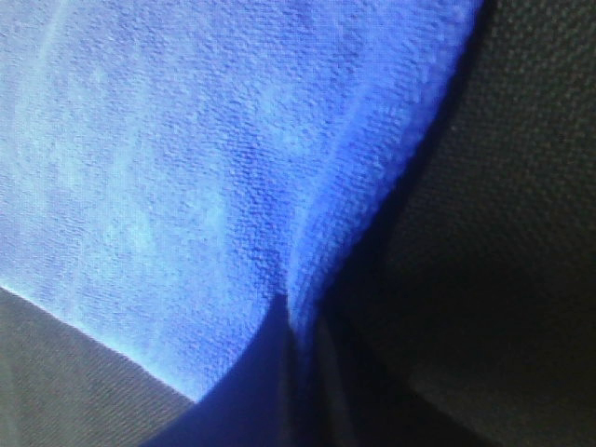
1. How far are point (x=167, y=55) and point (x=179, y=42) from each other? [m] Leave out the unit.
0.005
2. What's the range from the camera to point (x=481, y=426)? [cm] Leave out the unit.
9.9
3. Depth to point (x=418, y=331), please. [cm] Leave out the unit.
10.3
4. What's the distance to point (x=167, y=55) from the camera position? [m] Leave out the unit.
0.124
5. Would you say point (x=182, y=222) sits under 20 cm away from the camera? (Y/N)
Y
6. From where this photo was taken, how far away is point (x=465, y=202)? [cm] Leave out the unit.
9.3
